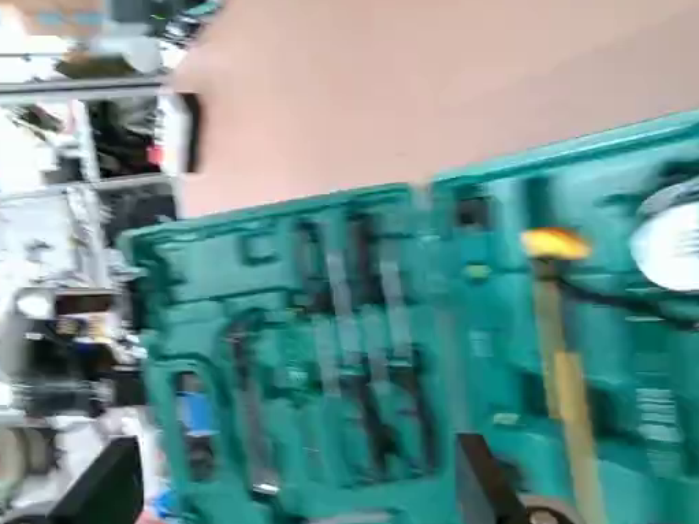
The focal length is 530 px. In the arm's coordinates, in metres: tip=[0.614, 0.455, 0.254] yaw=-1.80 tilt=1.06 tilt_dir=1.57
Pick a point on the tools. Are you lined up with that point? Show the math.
Tools: at (345, 331)
Going straight down, the gripper lands at: (697, 291)
Gap right in the image ≈ -0.212 m
Gap up in the image ≈ -0.095 m
Image right, in the arm's axes = (cos(yaw), sin(yaw)) = (cos(-1.80), sin(-1.80)) = (-0.227, -0.974)
Image up, in the arm's axes = (-sin(yaw), cos(yaw)) = (0.974, -0.227)
Move = gap right × image right + gap up × image up = -0.212 × (-0.227, -0.974) + (-0.095) × (0.974, -0.227) = (-0.044, 0.228) m
New position = tip + move = (0.614, 0.455) + (-0.044, 0.228) = (0.570, 0.683) m
Distance to move = √((-0.044)² + 0.228²) = 0.232 m
Lined up (within 0.02 m)? 0.232 ≥ 0.02, so no
